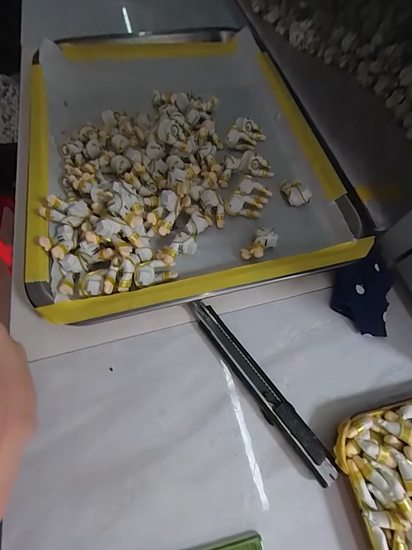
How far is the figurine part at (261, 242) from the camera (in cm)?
20.7
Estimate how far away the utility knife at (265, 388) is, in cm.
17.2
